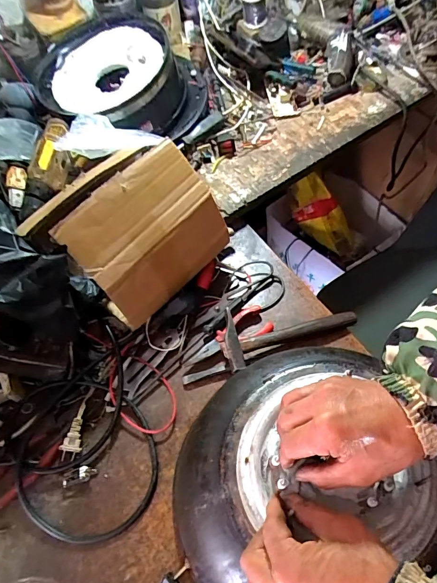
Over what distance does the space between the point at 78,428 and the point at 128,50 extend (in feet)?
2.193

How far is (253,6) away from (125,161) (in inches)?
23.06

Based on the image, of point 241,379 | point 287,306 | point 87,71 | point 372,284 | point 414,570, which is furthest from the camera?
point 372,284

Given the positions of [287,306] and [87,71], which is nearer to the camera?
[287,306]

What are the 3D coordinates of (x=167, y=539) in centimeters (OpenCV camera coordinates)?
(-6.4, 30.6, 42.0)

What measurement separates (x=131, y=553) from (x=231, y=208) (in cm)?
54.5

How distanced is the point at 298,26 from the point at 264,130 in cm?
30.7

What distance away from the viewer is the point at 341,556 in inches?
8.98

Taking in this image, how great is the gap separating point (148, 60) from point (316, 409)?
0.722 m

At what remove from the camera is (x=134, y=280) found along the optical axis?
1.694ft

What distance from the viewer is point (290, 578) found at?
224 mm

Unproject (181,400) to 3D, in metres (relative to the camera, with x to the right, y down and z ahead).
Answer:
(-0.052, 0.160, 0.527)

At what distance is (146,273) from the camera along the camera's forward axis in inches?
20.82

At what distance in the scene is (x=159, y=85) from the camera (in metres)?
0.718

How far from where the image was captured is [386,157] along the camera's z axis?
1.232m

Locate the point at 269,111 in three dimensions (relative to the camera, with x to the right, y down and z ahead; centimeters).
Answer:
(10.6, -33.8, 82.4)

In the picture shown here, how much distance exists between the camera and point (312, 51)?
90.1cm

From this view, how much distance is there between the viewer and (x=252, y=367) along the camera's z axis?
17.55 inches

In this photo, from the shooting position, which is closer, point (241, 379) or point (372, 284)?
point (241, 379)

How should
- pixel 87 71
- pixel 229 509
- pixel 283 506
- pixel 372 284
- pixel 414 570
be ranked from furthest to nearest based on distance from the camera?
pixel 372 284 → pixel 87 71 → pixel 229 509 → pixel 283 506 → pixel 414 570

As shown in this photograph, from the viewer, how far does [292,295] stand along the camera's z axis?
0.616m

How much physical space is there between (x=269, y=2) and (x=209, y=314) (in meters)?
0.795

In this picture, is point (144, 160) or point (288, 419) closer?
point (288, 419)
